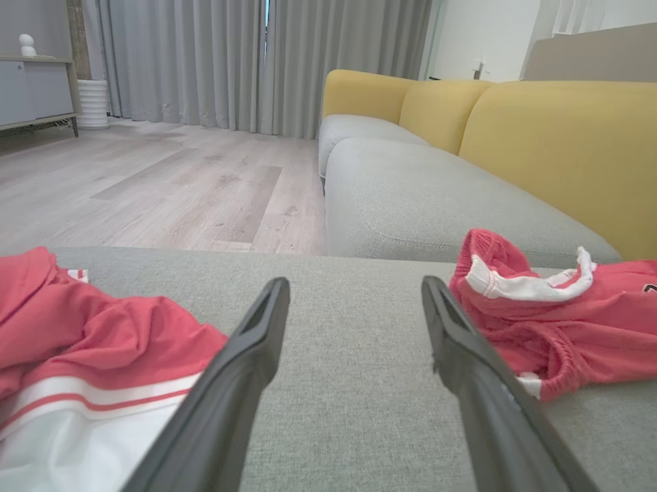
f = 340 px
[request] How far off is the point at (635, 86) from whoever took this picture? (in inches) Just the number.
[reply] 29.5
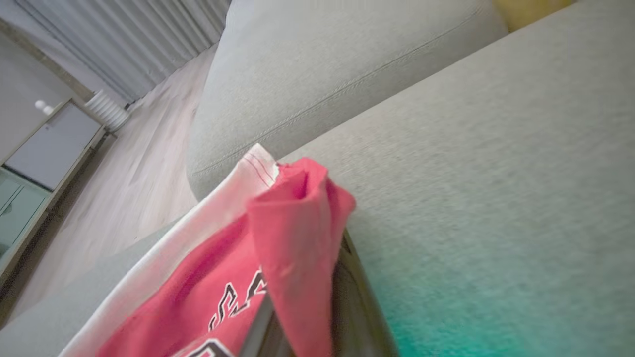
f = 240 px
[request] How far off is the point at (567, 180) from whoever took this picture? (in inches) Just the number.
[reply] 4.2
